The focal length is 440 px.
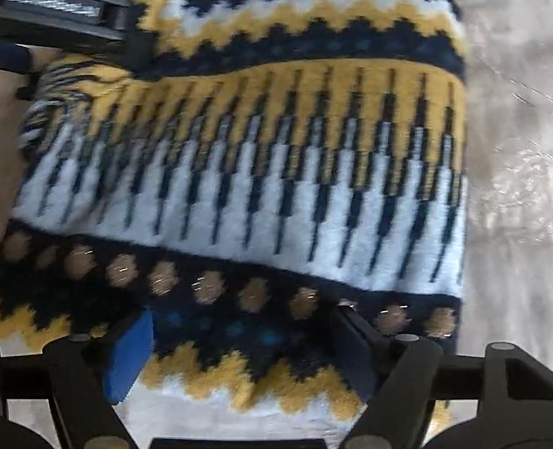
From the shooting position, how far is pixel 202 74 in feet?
0.66

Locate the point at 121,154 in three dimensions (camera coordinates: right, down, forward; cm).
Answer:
(-7.0, -3.2, 19.0)

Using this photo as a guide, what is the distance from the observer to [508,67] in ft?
0.66

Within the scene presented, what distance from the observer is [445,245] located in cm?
15.5

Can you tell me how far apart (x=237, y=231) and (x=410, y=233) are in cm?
6.5

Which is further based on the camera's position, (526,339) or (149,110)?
(149,110)

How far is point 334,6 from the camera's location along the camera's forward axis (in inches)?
7.40

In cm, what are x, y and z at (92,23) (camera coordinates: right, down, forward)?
(-8.2, -9.2, 17.3)

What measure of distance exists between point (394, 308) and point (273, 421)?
5.9 centimetres

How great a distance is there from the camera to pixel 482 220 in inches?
6.70

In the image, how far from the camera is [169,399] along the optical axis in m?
0.16

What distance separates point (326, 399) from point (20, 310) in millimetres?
137

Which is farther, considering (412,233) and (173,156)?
(173,156)

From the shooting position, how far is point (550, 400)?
0.07 metres

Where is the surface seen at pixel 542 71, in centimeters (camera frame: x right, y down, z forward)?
(14.6, -8.1, 19.8)

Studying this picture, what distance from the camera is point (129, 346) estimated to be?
0.11m

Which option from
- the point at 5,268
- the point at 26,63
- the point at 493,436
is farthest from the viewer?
the point at 26,63

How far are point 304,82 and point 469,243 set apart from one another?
0.313 ft

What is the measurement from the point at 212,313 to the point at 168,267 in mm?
26

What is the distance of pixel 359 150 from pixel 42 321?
0.495 ft

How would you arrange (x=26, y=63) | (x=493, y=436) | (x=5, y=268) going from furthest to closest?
(x=26, y=63) > (x=5, y=268) > (x=493, y=436)

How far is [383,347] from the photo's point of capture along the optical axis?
0.330 feet

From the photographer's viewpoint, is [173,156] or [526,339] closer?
[526,339]
